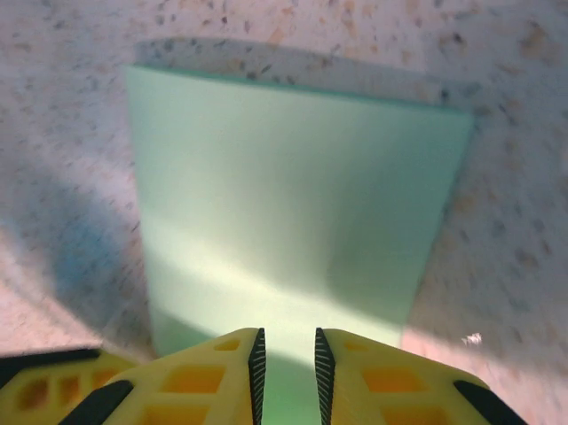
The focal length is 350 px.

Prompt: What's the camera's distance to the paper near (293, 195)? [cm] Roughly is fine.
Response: approx. 10 cm

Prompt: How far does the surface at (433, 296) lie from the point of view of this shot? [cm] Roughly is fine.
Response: approx. 9 cm

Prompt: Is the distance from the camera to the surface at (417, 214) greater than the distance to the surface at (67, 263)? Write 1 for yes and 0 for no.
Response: 0

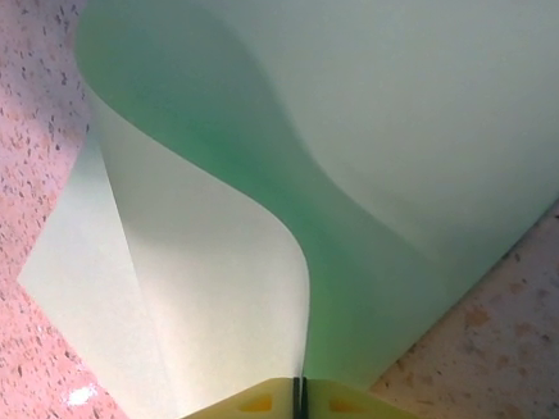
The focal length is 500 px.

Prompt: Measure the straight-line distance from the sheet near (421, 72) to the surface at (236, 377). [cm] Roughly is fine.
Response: approx. 8 cm

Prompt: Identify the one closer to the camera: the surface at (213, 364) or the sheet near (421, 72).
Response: the sheet near (421, 72)

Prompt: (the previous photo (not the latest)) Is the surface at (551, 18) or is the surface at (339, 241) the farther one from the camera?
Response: the surface at (339, 241)

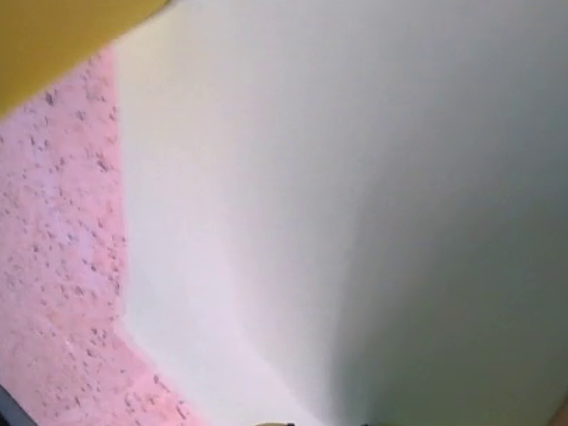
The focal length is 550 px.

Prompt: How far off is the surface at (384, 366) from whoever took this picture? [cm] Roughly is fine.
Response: approx. 8 cm

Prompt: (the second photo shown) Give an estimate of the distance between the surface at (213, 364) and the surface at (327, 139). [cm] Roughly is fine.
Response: approx. 6 cm

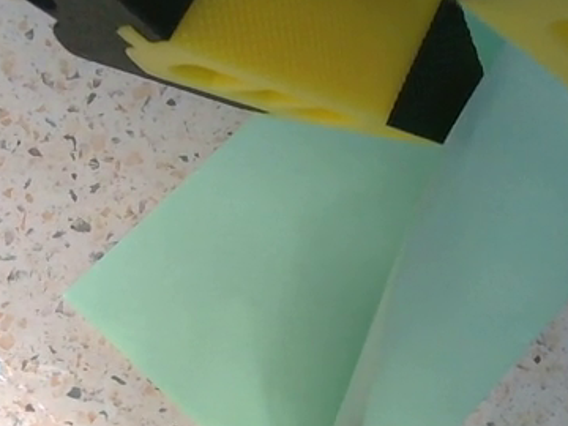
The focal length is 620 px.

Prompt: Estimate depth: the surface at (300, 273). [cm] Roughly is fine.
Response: approx. 16 cm

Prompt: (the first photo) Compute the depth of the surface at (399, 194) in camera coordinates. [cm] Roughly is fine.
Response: approx. 9 cm

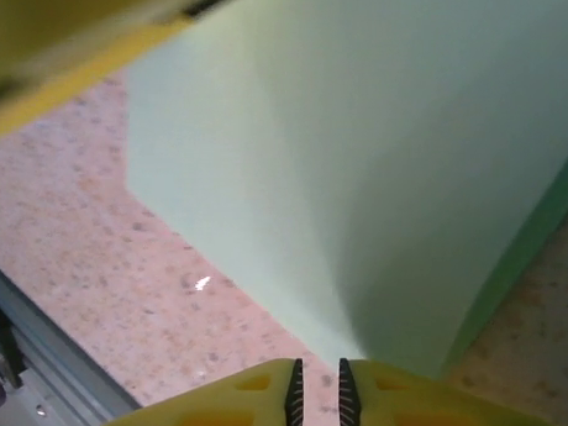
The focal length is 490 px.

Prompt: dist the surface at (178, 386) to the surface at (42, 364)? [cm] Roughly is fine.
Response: approx. 19 cm

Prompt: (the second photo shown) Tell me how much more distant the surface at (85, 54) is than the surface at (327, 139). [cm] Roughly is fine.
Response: approx. 5 cm

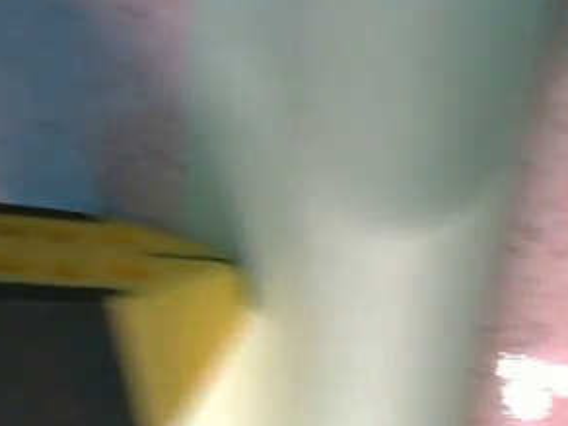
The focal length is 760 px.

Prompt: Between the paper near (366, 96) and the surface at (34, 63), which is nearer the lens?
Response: the paper near (366, 96)

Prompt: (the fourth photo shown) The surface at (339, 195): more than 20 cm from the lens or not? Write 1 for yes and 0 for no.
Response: 0

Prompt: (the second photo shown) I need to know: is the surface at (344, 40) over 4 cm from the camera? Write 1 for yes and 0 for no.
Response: 1

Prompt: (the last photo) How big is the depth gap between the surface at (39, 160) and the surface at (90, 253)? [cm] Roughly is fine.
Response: approx. 5 cm

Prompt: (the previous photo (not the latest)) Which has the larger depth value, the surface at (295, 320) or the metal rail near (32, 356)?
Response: the metal rail near (32, 356)

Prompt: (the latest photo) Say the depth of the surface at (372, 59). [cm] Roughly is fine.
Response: approx. 15 cm

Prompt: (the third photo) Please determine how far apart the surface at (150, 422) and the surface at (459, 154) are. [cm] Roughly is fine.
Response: approx. 14 cm

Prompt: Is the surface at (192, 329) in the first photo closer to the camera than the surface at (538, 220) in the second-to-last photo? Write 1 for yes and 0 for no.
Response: 0

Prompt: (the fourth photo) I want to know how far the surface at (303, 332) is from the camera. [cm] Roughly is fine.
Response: approx. 16 cm

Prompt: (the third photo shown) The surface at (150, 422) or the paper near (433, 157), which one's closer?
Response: the paper near (433, 157)

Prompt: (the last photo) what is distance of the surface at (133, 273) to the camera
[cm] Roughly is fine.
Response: approx. 16 cm

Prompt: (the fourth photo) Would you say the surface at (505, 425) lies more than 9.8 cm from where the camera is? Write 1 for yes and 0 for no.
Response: 1

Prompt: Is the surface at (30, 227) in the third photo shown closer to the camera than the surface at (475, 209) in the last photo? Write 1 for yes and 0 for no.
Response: 0

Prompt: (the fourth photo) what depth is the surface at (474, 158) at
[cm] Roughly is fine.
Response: approx. 17 cm

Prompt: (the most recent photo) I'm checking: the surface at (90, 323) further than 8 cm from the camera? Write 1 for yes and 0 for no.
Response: 1

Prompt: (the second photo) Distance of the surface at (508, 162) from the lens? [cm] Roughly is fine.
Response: approx. 7 cm

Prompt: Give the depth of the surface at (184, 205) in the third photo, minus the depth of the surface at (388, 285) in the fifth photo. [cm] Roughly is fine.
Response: 2 cm

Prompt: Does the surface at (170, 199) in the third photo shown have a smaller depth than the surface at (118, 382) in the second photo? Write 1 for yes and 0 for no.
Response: 1

